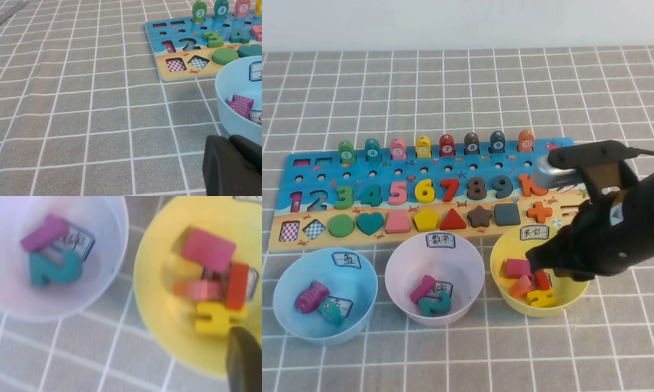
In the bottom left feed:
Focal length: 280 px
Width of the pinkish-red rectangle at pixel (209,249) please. about 0.022 m
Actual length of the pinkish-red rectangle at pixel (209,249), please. about 0.032 m
